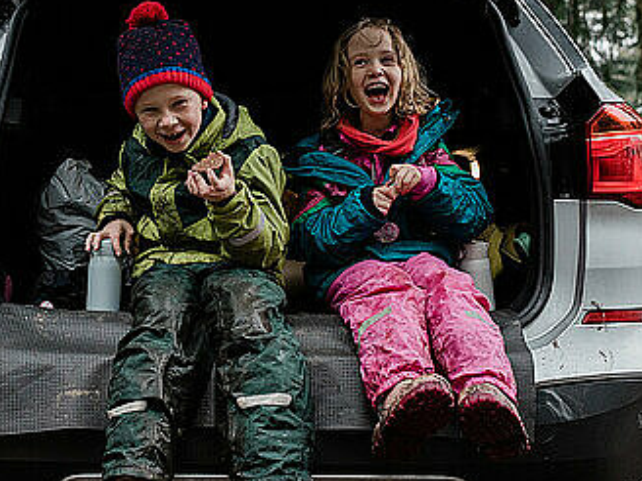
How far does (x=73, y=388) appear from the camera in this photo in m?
2.92

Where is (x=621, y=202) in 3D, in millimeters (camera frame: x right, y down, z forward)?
(714, -91, 3240)

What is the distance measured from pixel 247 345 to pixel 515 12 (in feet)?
4.43

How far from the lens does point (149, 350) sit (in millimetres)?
2960

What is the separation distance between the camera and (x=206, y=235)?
3.40 meters

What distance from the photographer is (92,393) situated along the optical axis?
2.93 m

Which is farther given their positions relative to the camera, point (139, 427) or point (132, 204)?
point (132, 204)

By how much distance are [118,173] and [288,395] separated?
3.50ft

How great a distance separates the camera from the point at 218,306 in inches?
125

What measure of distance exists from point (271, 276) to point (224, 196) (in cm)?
30

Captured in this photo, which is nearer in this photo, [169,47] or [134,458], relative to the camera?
[134,458]

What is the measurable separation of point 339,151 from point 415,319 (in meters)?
0.84

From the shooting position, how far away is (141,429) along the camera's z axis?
282 cm

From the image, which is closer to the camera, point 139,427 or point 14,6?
point 139,427

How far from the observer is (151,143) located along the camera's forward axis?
3608 millimetres

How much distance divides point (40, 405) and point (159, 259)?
2.14ft

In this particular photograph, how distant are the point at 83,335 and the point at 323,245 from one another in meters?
0.77

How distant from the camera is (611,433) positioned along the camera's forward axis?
10.0 feet

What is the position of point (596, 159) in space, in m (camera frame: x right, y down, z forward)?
(0.66, -0.19, 3.25)

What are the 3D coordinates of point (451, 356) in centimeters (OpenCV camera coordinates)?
(29, 26, 300)

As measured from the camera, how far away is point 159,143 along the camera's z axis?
138 inches
